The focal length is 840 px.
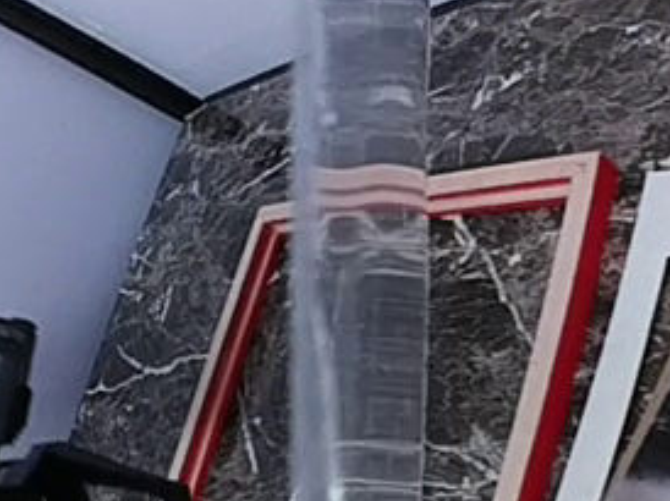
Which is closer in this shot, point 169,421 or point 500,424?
point 500,424

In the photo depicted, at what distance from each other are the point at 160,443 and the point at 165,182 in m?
0.345

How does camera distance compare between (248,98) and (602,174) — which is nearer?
(602,174)

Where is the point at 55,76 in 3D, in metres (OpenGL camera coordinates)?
(-0.325, 0.209, -0.936)

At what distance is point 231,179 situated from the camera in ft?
2.677

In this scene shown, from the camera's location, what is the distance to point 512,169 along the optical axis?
0.488m

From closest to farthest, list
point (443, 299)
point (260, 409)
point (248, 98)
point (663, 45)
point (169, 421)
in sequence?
point (663, 45) → point (443, 299) → point (260, 409) → point (169, 421) → point (248, 98)

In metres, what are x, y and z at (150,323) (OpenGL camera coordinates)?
(-0.184, -0.072, -0.821)

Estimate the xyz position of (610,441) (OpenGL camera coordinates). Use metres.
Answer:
(0.131, -0.088, -0.376)

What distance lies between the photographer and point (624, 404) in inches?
14.94

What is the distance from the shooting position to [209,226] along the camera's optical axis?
80.8 cm

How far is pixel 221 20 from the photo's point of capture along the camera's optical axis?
828mm

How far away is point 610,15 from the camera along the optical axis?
0.506 metres

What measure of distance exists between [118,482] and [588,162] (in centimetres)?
30.0

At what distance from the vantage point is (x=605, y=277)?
42.2cm

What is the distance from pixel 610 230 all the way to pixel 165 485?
26.9 centimetres

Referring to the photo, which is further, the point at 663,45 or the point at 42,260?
the point at 42,260

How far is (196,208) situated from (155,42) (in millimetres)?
211

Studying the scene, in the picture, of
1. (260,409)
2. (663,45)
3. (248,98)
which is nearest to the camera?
(663,45)

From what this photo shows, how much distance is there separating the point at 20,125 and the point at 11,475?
2.055ft

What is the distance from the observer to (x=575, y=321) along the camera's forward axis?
0.416 meters

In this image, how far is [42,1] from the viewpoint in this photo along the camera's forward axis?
0.881 m

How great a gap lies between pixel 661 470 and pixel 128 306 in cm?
64.6
